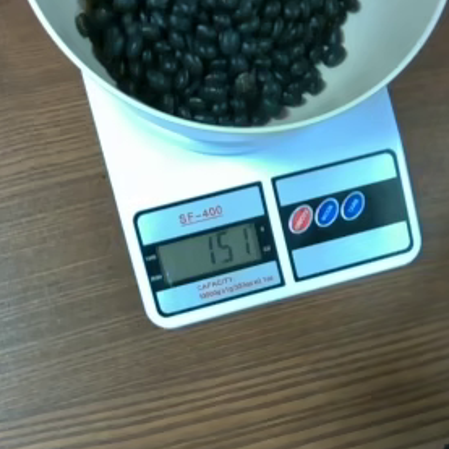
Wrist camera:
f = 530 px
Input: What's the distance from my viewpoint to the scale, in inches?
Output: About 10.7 inches
Input: Would you mind estimating how wide the display is, in inches?
Output: About 0.8 inches
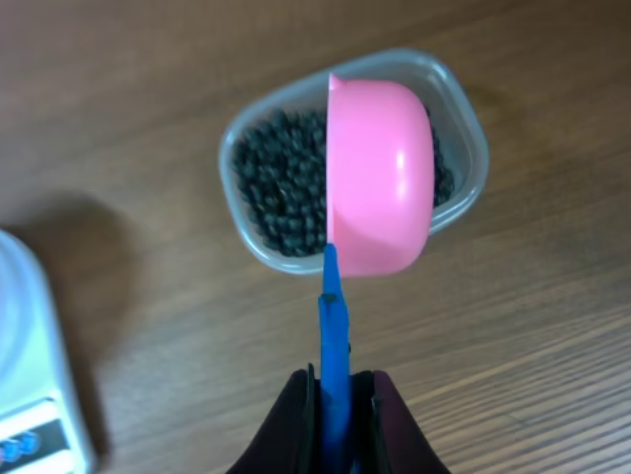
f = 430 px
Input: What's the distance from my viewpoint to the small scale, in inches?
Output: About 11.8 inches
Input: Would you mind estimating how wide the pink scoop is, in inches?
Output: About 1.4 inches
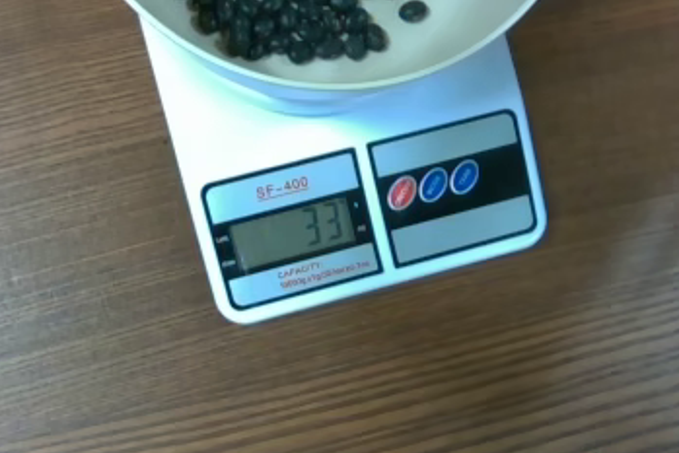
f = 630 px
Input: What's the distance from my viewpoint to the small scale, in inches?
Output: About 10.7 inches
